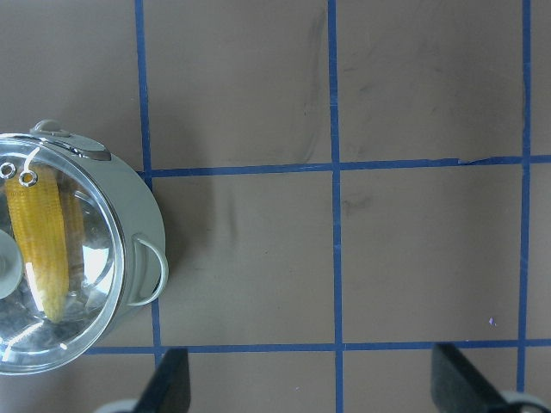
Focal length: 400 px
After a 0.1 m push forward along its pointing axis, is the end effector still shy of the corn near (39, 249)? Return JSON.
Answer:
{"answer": true}
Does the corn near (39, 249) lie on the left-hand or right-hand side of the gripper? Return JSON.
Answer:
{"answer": "left"}
